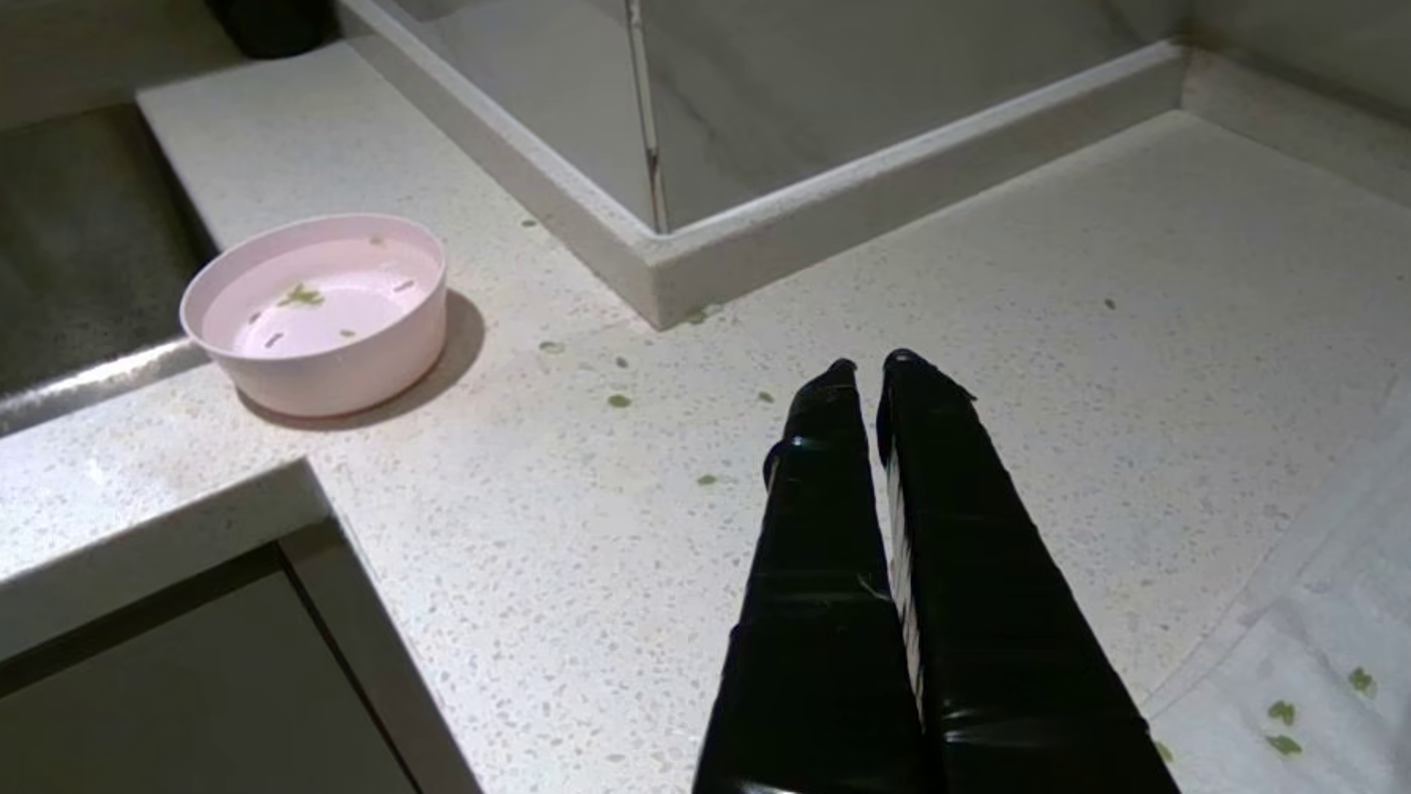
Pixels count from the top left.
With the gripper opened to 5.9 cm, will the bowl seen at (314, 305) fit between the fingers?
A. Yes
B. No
B
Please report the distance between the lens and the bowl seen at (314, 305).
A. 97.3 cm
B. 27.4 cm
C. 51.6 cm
C
